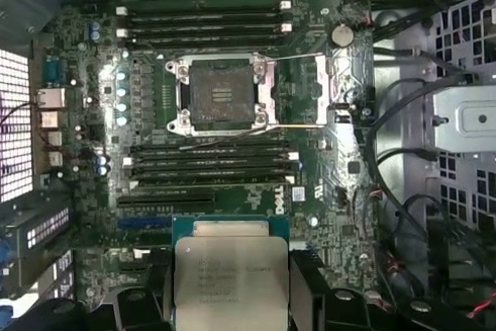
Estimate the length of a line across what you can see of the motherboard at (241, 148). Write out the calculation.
True size ≈ 29.5 cm
Edges: (34, 154), (359, 146)
Apparent size = √((359 − 34)² + (154 − 146)²) = 325 px
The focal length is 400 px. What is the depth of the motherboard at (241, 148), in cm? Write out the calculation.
Depth = focal length × true size ÷ apparent size = 400 × 29.5 ÷ 325 = 36.3 cm
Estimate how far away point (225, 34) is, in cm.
37.3
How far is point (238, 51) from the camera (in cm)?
37.4
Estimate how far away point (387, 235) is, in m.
0.383
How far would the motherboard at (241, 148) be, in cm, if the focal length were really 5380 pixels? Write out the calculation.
Depth = focal length × true size ÷ apparent size = 5380 × 29.5 ÷ 325 = 488.3 cm
